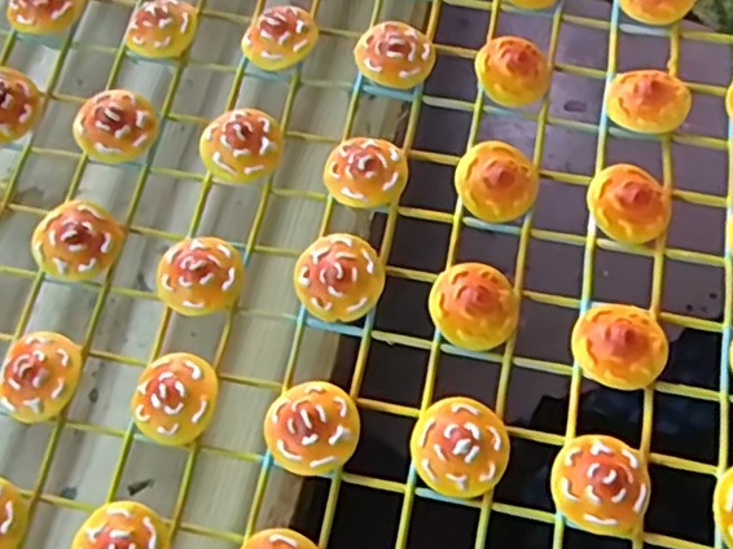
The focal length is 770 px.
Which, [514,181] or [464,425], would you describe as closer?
[464,425]

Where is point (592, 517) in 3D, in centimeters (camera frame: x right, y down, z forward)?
(4.5, 4.9, 15.5)

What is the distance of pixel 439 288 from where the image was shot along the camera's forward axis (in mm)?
176

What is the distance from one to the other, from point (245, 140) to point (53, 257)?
53 mm

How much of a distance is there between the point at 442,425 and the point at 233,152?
8.2 centimetres

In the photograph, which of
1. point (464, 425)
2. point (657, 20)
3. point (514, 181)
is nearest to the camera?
point (464, 425)

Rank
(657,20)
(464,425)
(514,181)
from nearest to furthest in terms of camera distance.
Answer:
(464,425)
(514,181)
(657,20)

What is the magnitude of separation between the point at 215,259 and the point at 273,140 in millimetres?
34

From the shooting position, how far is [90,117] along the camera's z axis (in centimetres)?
19.2

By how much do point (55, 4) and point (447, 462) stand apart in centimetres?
15.5

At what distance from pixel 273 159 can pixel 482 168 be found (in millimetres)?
51

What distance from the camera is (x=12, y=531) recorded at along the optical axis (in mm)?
161

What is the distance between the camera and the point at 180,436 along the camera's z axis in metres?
0.167

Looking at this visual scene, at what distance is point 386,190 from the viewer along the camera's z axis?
185 mm

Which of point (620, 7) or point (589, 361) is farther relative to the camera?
point (620, 7)

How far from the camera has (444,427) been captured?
0.163m

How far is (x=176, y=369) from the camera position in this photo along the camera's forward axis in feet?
0.558

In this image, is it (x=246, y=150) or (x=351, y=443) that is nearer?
(x=351, y=443)

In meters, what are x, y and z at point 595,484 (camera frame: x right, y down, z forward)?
(0.046, 0.042, 0.155)

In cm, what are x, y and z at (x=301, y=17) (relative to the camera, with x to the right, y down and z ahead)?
(-1.7, -6.8, 20.4)

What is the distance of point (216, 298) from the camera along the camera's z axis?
17.7 cm

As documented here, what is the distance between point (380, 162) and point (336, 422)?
63mm

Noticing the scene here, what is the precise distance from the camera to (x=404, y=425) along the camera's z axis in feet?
0.562
